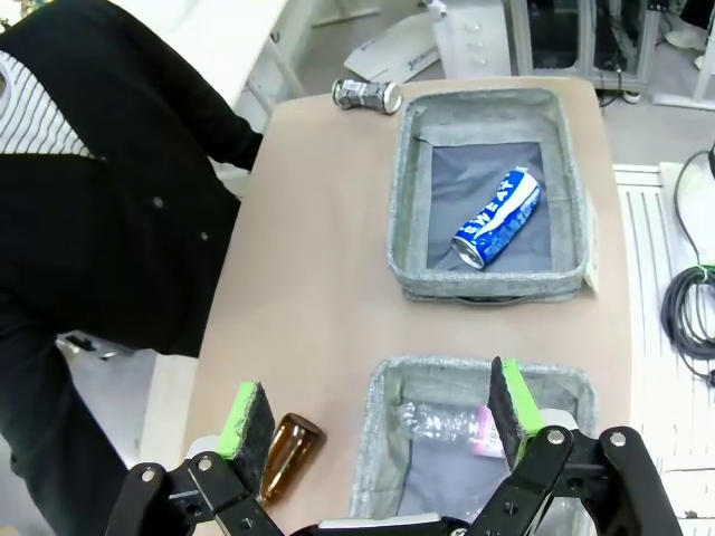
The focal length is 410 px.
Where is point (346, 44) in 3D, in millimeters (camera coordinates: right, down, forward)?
(-66, -1415, 2216)

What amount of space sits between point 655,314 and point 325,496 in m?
0.545

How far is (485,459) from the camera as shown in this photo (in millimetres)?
401

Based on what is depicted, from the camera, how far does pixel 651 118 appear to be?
131.2 cm

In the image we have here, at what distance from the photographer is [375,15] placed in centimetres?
225.6

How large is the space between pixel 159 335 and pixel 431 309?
0.423m

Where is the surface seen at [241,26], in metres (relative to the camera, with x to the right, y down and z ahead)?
(-0.344, -0.737, 1.013)

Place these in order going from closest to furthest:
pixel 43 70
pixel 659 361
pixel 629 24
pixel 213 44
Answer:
pixel 43 70
pixel 659 361
pixel 213 44
pixel 629 24

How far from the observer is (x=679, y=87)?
4.166 ft

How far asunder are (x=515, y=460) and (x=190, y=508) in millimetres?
91

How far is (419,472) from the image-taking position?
0.416 m

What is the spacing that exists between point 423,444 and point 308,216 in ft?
1.229

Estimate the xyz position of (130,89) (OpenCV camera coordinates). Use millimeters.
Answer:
(-297, -241, 433)

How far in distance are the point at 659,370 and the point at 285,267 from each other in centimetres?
59.3

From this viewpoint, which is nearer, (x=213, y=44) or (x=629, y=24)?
(x=213, y=44)

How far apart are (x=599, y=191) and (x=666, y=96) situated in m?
1.484

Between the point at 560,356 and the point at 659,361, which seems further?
the point at 659,361

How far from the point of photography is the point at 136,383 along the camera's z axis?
1708 millimetres

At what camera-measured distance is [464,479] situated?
1.305 feet

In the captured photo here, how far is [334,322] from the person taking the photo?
1.757 feet

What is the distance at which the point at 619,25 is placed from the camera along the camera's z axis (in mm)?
1204

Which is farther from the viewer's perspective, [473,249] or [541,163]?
[541,163]

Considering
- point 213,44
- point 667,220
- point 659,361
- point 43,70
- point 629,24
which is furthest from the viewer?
point 629,24
